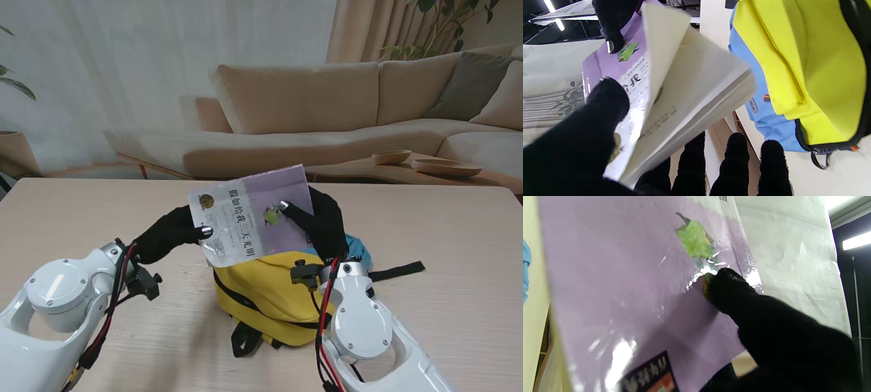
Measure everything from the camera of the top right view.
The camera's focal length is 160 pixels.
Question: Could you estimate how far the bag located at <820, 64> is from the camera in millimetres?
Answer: The distance between the lens and the bag located at <820, 64> is 223 mm.

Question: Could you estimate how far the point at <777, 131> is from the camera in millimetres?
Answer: The distance between the lens and the point at <777, 131> is 337 mm.

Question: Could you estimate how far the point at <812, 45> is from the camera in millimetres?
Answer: The distance between the lens and the point at <812, 45> is 227 mm.

